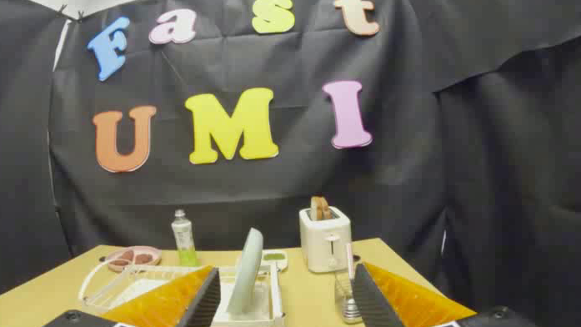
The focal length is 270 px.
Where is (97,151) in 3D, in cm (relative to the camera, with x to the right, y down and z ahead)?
(-86.1, -6.2, 96.9)

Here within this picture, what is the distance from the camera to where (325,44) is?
1050 millimetres

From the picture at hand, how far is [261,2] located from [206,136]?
2.510 ft

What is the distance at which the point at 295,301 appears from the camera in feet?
1.831

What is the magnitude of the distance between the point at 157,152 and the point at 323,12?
1029 millimetres

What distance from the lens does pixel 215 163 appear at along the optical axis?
1.028 metres

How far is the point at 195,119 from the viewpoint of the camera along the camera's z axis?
1.022 metres

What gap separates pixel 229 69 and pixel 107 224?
0.946 meters

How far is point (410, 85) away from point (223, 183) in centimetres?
92.3

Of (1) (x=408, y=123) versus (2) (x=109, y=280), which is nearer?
(2) (x=109, y=280)

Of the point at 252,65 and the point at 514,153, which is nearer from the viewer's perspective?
the point at 514,153

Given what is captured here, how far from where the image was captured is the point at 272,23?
1044mm

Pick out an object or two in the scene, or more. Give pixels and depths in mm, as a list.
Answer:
- dish rack (242, 324): 375 mm

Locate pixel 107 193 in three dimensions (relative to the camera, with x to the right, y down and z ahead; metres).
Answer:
(-0.802, 0.149, 0.969)

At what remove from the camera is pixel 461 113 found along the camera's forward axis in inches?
34.46

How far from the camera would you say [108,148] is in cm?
97.7

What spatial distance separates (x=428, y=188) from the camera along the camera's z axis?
1.045m
